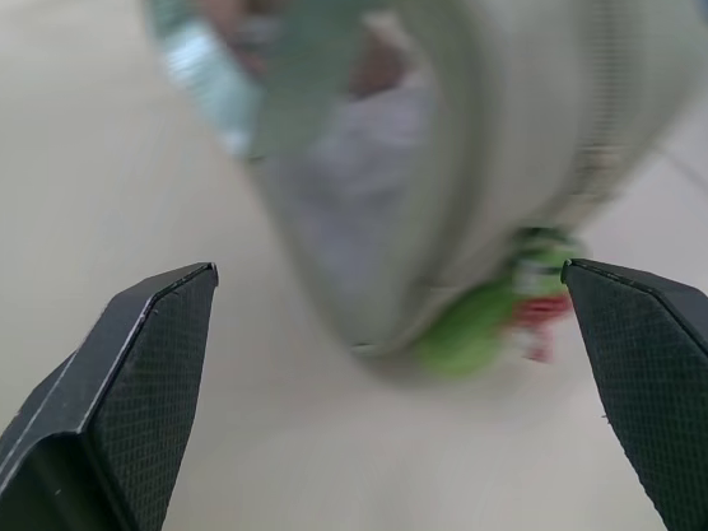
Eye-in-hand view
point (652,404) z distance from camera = 3 in
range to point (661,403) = 3 in
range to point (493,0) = 4 in
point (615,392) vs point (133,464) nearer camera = Point (133,464)
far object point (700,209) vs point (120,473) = Point (700,209)
